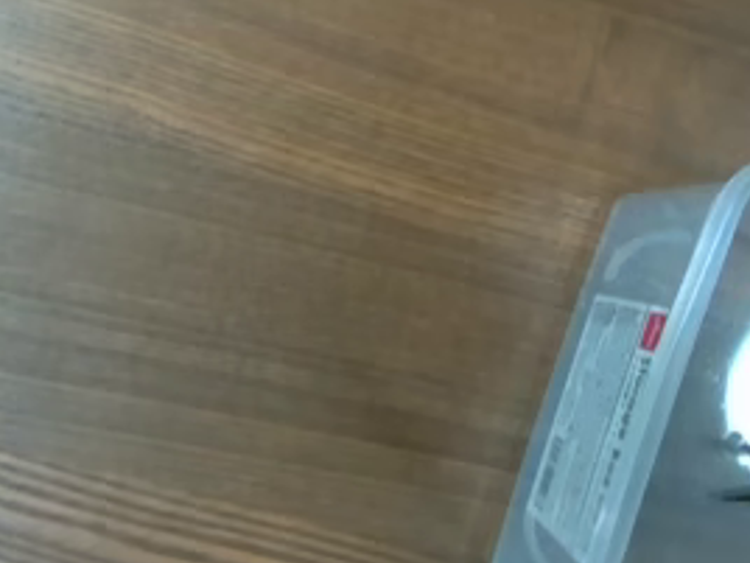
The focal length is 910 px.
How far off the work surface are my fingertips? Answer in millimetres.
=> 240 millimetres.
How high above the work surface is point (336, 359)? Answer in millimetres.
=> 0 millimetres.
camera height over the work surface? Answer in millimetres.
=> 334 millimetres.
